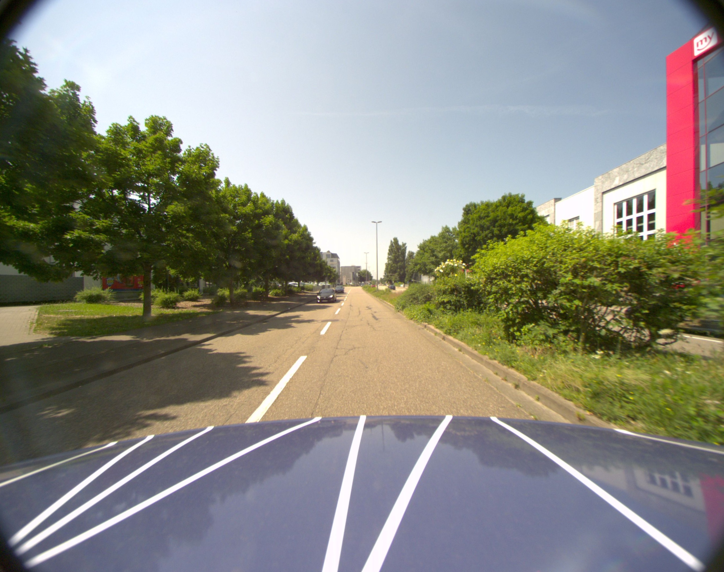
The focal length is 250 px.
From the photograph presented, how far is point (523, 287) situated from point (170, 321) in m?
13.6

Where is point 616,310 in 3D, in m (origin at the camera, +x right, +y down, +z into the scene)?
(4.57, 0.40, 4.60)

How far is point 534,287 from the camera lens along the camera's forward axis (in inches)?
176

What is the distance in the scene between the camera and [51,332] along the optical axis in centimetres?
856

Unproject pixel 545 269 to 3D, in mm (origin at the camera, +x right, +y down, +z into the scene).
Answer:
(3149, -338, 4410)

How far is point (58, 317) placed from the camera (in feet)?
36.0

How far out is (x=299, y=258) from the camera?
25.2 metres

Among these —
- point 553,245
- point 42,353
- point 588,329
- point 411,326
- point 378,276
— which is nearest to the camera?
point 588,329

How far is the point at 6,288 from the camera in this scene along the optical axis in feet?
43.0

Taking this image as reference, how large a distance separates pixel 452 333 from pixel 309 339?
4.43 meters

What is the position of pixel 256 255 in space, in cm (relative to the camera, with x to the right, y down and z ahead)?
(-712, -220, 1699)

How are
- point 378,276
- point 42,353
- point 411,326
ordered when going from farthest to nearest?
point 378,276 > point 411,326 > point 42,353

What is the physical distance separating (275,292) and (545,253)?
29.4 m

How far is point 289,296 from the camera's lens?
32182 mm

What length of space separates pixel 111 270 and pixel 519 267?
11313mm

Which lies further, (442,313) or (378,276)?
(378,276)

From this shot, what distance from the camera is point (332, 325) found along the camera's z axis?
36.4 feet

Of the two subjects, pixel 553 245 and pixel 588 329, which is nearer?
pixel 588 329

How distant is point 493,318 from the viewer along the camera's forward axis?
17.6 feet

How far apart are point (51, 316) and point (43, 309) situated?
2.80m

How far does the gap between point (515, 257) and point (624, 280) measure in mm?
1574

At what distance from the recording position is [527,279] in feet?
14.9

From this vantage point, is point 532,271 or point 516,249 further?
point 516,249
